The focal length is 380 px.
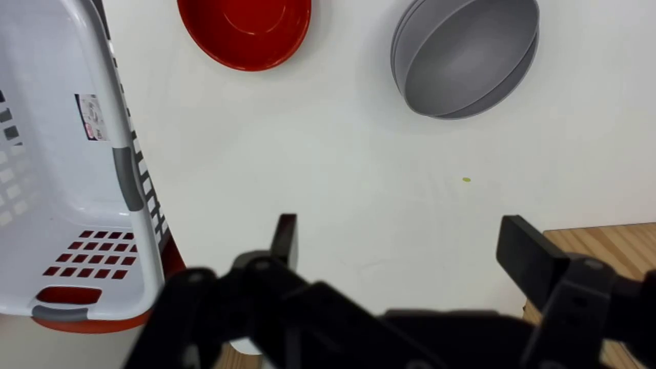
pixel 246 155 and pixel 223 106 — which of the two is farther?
pixel 246 155

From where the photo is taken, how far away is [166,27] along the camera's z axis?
0.52 metres

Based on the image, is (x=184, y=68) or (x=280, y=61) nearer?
(x=280, y=61)

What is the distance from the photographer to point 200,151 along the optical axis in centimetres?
62.2

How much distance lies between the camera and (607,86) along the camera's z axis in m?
0.56

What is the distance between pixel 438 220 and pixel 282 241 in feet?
1.98

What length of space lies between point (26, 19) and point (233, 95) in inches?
22.06

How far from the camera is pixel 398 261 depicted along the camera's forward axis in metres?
0.75

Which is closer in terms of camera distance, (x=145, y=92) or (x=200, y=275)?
(x=200, y=275)

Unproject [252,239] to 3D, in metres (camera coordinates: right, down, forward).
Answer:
(-0.148, 0.102, 0.721)

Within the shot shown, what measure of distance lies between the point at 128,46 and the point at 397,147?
1.397 ft

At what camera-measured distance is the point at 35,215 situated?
94.7 centimetres

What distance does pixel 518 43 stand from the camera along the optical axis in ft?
1.51

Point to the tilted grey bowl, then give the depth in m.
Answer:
(471,57), 0.502 m

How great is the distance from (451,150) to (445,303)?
1.213ft

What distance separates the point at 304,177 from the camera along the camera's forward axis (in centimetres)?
64.6

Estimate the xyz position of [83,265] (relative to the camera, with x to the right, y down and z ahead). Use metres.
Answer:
(-0.579, 0.187, 0.885)

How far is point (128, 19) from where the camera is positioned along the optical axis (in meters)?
0.52
